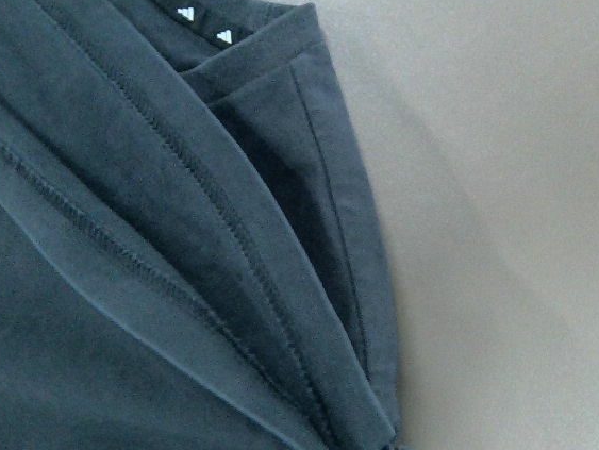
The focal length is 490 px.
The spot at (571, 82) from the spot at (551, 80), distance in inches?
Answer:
approx. 0.3 in
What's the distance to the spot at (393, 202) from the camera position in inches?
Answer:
approx. 7.5 in
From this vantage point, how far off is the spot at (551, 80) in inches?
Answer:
approx. 7.3 in
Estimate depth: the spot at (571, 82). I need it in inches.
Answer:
approx. 7.2 in
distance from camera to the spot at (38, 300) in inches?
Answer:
approx. 7.8 in
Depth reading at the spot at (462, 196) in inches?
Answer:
approx. 7.4 in
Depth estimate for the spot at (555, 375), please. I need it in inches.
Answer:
approx. 7.2 in
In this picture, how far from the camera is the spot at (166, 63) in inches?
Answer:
approx. 7.4 in
